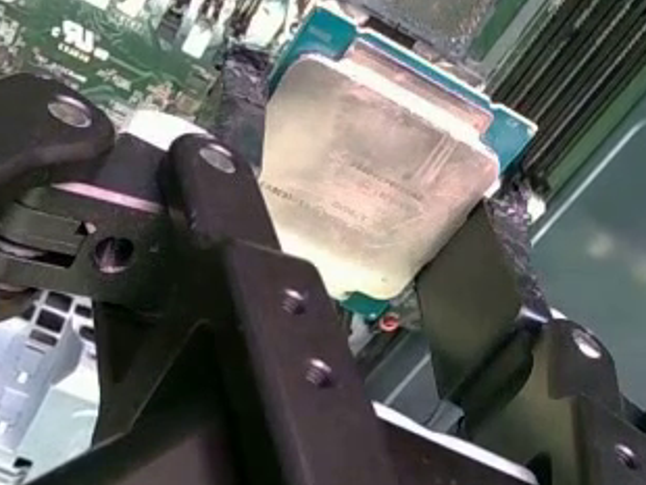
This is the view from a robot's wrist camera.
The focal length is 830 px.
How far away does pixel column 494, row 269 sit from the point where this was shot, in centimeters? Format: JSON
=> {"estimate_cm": 14.0}
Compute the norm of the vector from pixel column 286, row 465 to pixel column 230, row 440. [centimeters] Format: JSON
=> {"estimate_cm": 1.0}
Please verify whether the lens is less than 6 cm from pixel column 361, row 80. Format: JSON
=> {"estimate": false}
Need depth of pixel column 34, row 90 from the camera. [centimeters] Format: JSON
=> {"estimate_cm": 10.3}
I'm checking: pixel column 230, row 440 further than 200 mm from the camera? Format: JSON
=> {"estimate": false}
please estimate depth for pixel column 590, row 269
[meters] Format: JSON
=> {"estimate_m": 0.286}
